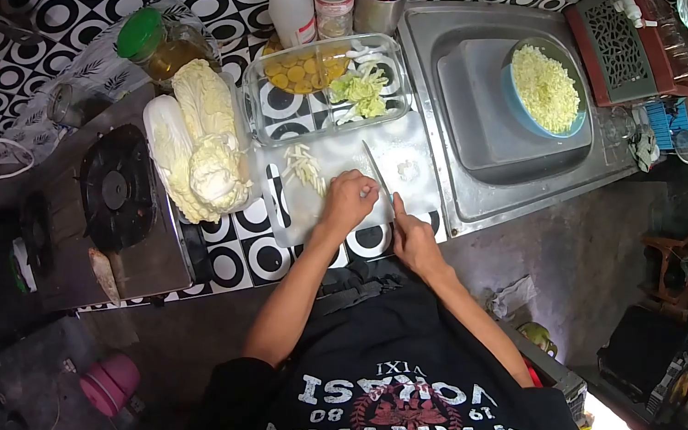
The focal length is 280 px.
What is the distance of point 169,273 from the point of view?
16.72 inches

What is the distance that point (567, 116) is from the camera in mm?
405

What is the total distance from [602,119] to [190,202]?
0.97 meters

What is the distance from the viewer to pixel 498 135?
478 millimetres

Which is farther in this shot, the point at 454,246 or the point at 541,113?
the point at 454,246

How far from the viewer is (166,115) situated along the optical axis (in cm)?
35.0

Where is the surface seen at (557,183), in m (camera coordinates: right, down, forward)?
(0.492, -0.071, 0.517)

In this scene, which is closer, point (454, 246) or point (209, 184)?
point (209, 184)

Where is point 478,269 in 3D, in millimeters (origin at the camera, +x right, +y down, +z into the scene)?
(706, 296, 1366)

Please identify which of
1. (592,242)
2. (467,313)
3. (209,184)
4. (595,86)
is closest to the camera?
(209,184)

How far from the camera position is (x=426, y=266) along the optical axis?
43.1cm

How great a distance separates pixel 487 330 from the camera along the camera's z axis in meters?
0.36

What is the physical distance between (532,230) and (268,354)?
1490mm

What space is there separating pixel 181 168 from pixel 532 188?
672mm

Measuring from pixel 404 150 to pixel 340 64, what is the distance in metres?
0.21

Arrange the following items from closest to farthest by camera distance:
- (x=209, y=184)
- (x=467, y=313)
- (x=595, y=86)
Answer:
(x=209, y=184)
(x=467, y=313)
(x=595, y=86)

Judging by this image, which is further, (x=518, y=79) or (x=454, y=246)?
(x=454, y=246)

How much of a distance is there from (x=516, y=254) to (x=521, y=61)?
122.2cm

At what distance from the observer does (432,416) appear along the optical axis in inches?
8.18

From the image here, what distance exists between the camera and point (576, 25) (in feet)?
1.39

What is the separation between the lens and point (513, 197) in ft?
1.72

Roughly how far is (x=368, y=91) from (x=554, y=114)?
367 mm

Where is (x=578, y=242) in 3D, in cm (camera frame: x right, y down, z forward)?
(146.6, 18.5, 132.3)
